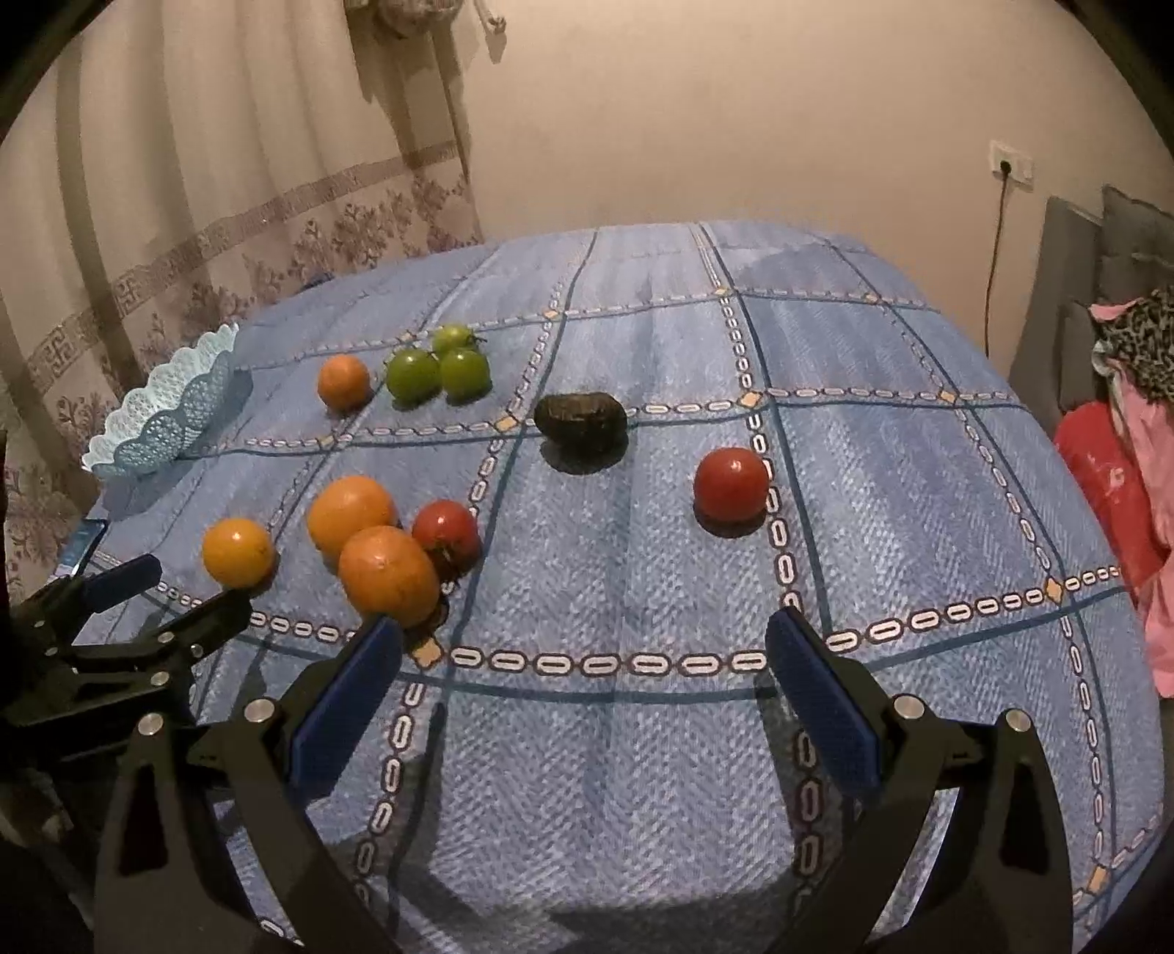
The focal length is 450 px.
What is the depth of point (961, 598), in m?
0.114
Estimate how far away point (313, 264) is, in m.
0.625
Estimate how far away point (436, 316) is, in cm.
36.2
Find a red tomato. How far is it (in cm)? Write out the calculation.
Position in the image: (731, 481)
Endpoints: (731, 448), (731, 522)
Apparent size = 522 - 448 = 74 px
True size ≈ 2.7 cm
Depth = focal length · true size / apparent size = 450 · 2.7 / 74 = 16.4 cm
